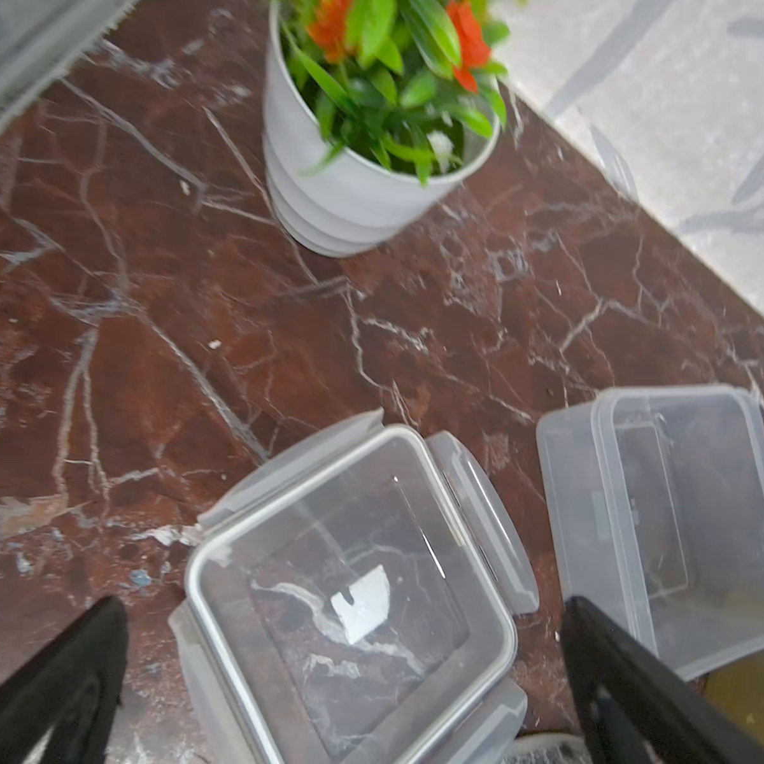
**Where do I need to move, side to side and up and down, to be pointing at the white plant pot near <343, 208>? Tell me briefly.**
Roughly 2 mm to the left and 60 mm up.

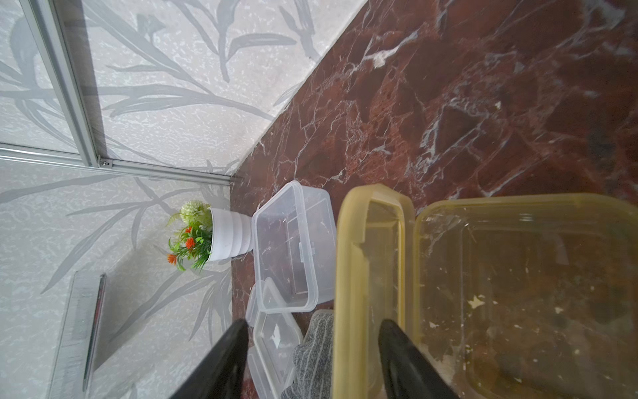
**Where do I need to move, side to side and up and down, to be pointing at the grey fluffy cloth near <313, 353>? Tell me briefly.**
Roughly 1 mm to the right and 207 mm down.

